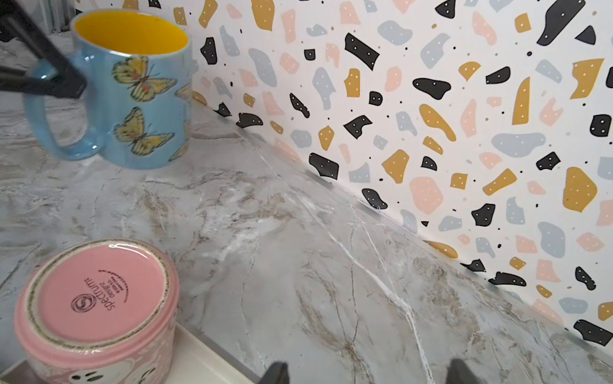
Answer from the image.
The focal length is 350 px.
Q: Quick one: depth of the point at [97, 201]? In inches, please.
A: 17.7
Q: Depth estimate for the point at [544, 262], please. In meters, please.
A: 0.478
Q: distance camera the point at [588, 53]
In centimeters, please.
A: 33.8
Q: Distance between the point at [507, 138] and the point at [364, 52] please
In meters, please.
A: 0.225
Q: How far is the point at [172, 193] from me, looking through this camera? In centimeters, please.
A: 48.3
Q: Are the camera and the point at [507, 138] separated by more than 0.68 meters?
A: no
